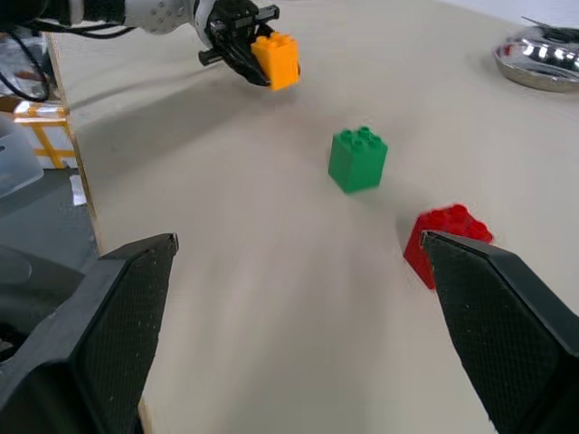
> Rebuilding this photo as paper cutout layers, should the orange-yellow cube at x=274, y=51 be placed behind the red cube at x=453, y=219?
yes
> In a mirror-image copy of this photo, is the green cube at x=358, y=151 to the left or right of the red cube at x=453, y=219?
right
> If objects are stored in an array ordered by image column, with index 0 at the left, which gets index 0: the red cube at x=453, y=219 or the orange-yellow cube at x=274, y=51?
the orange-yellow cube
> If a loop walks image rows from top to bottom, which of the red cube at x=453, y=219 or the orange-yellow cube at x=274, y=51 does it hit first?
the orange-yellow cube
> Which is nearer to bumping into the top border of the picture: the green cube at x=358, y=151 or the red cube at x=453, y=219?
the green cube
